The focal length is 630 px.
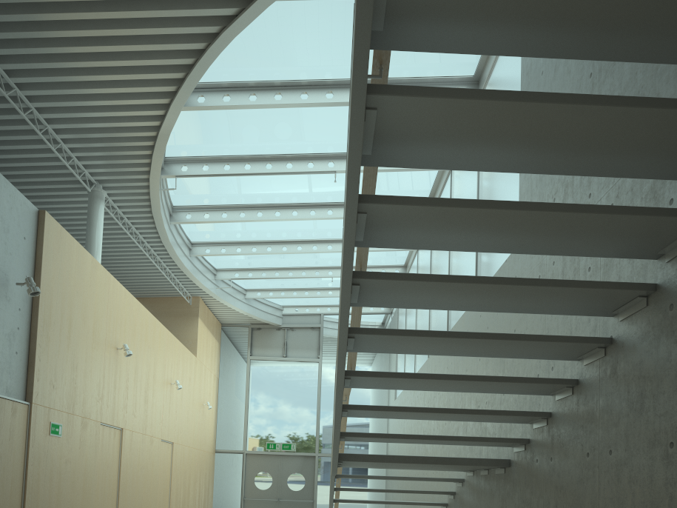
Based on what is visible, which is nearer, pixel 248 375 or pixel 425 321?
pixel 425 321

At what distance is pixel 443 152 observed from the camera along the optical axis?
272cm

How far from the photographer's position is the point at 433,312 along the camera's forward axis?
10.5 m

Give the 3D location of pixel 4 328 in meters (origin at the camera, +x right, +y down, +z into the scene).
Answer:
(-3.23, 0.70, 6.15)

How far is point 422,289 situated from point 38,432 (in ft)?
16.8

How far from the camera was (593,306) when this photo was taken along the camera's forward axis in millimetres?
3460

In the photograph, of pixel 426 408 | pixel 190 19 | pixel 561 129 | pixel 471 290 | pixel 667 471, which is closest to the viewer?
pixel 561 129

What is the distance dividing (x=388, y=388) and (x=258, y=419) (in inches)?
517

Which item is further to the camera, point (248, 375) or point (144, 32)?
point (248, 375)

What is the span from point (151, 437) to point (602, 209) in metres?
9.47

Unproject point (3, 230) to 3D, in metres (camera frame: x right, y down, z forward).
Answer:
(-3.20, -0.20, 6.34)

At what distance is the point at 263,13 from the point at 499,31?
5165mm

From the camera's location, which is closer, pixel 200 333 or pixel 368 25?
pixel 368 25

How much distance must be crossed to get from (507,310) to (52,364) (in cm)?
540

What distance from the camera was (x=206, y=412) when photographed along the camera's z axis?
1539 cm

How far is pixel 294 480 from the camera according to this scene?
1626 centimetres

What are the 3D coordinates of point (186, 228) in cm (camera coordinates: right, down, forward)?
(-280, -43, 1226)

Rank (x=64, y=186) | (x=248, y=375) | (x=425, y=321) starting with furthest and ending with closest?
1. (x=248, y=375)
2. (x=425, y=321)
3. (x=64, y=186)

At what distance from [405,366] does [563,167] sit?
11301mm

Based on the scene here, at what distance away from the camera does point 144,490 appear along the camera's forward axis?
10012 mm

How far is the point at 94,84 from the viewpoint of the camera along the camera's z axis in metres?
7.23

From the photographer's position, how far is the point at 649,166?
275 centimetres

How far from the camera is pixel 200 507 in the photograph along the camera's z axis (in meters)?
14.4
